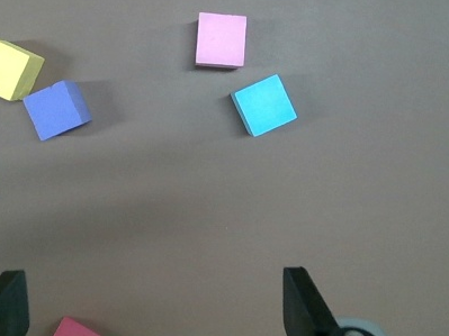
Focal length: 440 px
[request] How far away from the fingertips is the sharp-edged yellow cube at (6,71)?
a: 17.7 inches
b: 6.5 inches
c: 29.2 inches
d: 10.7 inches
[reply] a
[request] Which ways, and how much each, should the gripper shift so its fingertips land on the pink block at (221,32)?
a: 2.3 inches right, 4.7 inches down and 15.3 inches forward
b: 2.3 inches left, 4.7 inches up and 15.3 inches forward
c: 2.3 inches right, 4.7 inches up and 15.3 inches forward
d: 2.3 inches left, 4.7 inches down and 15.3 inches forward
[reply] c
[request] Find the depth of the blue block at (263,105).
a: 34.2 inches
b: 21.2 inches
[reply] b
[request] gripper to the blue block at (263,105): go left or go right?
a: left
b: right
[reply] b
